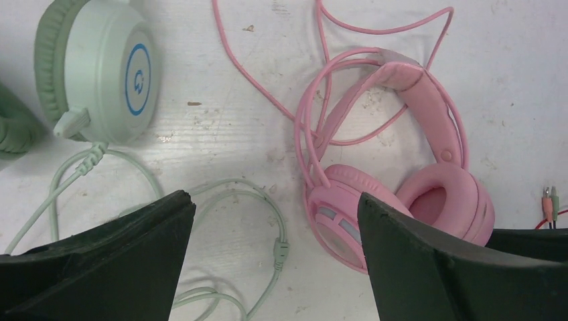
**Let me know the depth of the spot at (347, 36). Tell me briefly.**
Its depth is about 31.2 centimeters.

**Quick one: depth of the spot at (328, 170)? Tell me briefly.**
Roughly 25.5 centimeters from the viewpoint.

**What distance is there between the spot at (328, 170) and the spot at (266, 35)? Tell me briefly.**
Close to 15.0 centimeters.

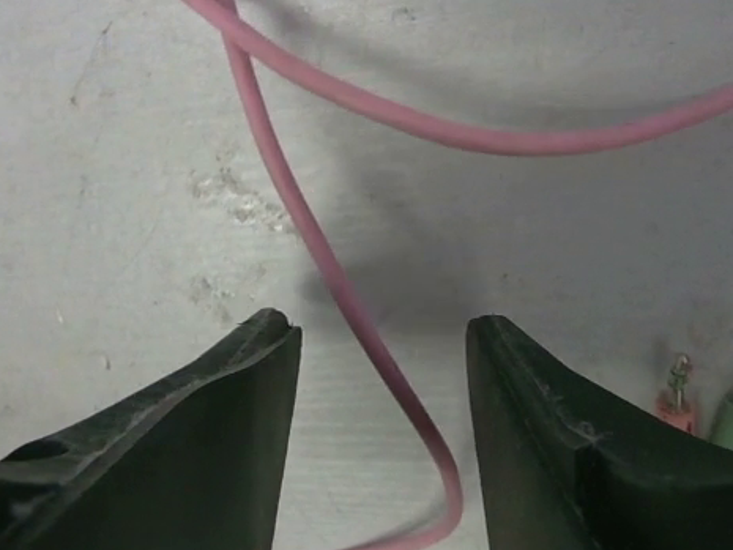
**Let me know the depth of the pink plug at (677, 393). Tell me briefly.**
Its depth is about 15.4 centimeters.

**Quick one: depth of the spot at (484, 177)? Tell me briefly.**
Roughly 14.1 centimeters from the viewpoint.

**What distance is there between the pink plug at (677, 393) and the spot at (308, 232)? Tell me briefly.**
Close to 9.1 centimeters.

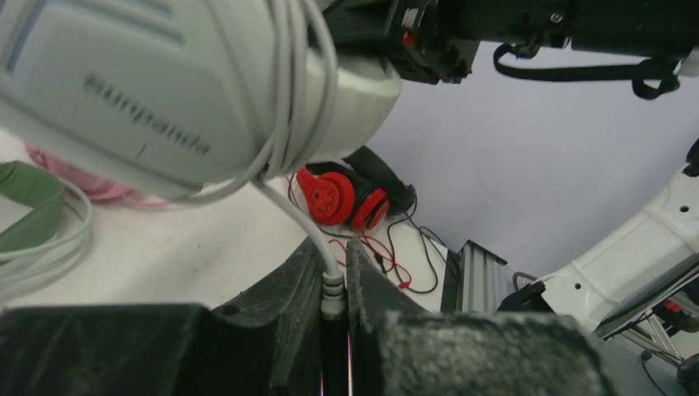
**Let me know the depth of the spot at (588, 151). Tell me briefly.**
Its depth is about 61.3 centimeters.

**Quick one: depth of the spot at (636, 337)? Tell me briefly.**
Roughly 73.1 centimeters from the viewpoint.

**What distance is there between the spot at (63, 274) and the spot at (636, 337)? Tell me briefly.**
Close to 98.6 centimeters.

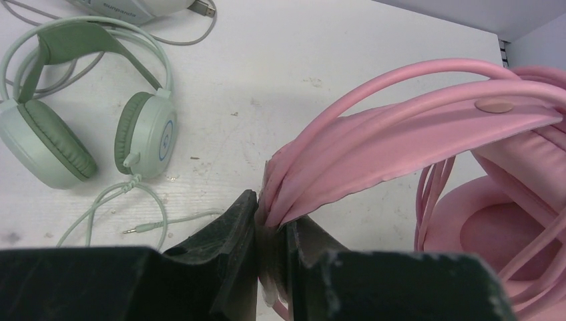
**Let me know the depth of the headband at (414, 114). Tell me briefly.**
Its depth is about 9.6 centimeters.

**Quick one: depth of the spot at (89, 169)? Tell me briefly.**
Roughly 31.6 centimeters from the viewpoint.

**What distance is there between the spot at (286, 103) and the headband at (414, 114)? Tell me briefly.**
Close to 39.6 centimeters.

